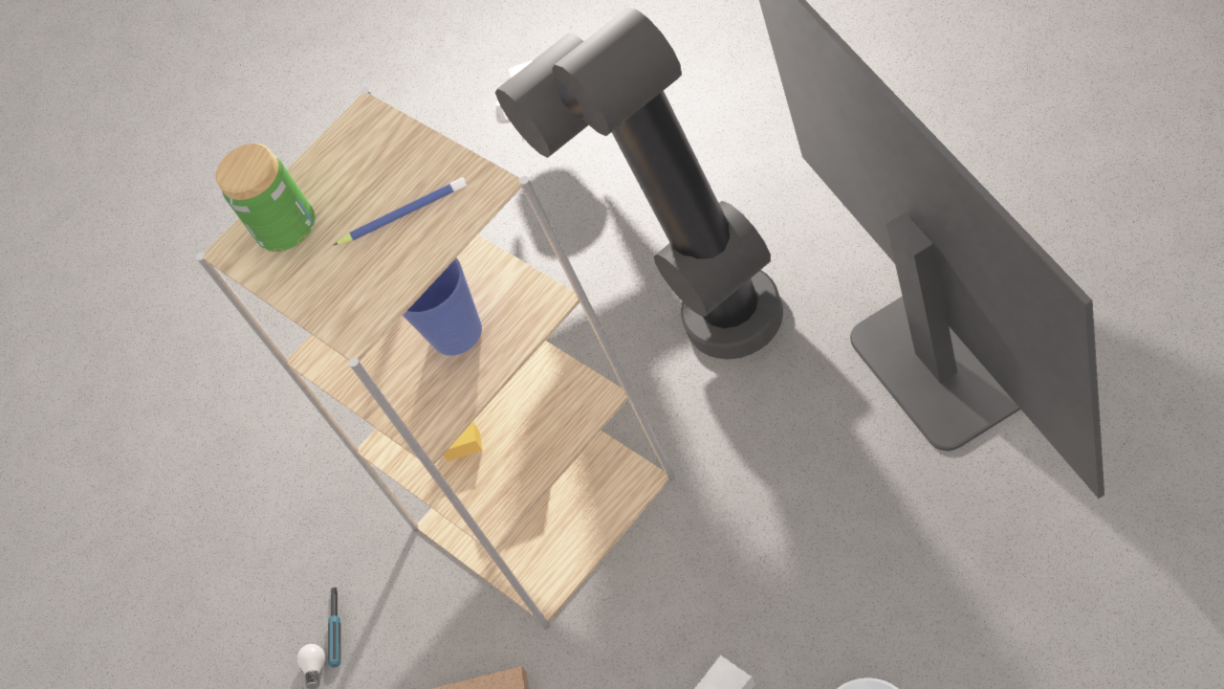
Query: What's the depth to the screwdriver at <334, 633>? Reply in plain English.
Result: Around 6.9 ft.
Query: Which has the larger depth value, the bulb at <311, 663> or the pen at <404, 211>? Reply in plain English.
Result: The farther one is the bulb.
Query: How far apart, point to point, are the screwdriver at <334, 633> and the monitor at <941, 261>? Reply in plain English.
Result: It comes to 2.8 ft.
